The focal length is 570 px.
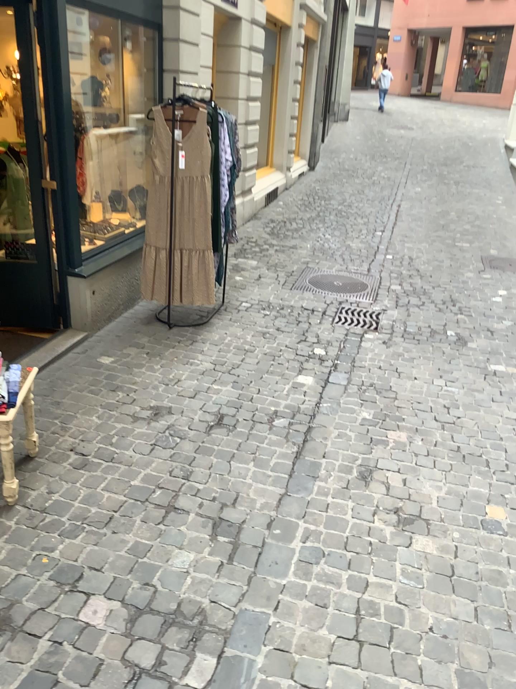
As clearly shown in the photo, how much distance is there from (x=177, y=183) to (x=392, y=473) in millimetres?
2452

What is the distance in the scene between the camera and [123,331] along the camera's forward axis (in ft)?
13.9

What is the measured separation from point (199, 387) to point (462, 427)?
156 cm

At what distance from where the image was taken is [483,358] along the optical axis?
4.32 m

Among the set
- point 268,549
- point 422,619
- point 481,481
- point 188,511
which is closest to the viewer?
point 422,619

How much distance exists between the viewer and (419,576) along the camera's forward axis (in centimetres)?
217

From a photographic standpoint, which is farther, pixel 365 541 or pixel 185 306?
pixel 185 306

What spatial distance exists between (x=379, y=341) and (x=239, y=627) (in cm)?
277

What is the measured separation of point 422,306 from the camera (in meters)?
4.89

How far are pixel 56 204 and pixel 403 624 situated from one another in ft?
10.3

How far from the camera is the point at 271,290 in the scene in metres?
4.94

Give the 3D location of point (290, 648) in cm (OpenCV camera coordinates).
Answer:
(11, 99, 181)

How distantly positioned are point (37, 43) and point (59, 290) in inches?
60.2

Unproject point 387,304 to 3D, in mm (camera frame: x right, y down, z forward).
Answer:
(1109, -279, 4859)

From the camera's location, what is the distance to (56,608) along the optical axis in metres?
1.93

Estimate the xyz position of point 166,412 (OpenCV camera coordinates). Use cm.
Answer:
(-51, 42, 319)

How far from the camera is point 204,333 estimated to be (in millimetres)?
4230

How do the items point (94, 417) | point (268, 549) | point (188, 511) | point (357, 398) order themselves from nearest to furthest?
point (268, 549)
point (188, 511)
point (94, 417)
point (357, 398)

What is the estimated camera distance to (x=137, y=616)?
6.34 ft

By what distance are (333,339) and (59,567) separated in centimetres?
271

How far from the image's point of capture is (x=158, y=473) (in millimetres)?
2660

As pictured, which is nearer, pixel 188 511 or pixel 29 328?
pixel 188 511

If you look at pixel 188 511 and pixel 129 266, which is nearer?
pixel 188 511
